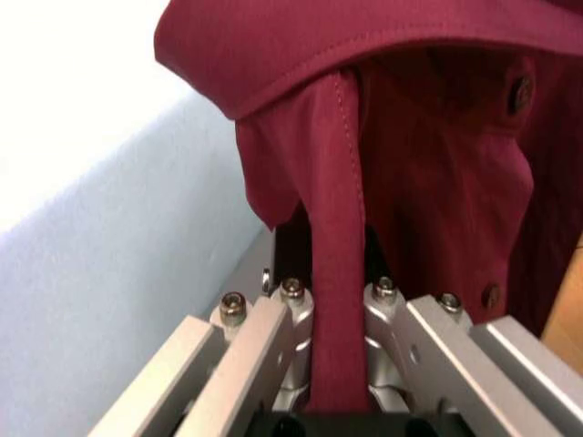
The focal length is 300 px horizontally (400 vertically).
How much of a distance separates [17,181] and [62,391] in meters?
0.258

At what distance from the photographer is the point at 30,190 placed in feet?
1.379

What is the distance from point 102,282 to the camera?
506mm

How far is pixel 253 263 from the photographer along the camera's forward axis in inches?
29.13

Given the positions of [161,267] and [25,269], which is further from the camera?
[161,267]

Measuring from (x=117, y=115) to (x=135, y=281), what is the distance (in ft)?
0.752

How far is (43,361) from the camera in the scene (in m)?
0.449

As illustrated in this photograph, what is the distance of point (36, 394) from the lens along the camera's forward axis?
0.448 meters

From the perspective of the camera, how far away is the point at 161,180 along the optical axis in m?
0.573

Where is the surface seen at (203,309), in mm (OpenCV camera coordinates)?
(-200, 156, 689)

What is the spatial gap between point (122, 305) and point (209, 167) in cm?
27.2

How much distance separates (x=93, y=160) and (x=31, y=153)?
0.077 m

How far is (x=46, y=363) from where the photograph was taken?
1.488 feet

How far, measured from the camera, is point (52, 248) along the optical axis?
0.441 m

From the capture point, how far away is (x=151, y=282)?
0.582 metres

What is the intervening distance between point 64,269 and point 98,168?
130 mm

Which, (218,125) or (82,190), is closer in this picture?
(82,190)

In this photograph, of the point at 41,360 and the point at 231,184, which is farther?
the point at 231,184

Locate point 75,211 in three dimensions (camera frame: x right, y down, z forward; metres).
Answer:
(-0.337, -0.010, 0.460)

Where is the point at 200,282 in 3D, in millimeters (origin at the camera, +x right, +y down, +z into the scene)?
(-203, 108, 679)

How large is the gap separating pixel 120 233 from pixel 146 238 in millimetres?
49
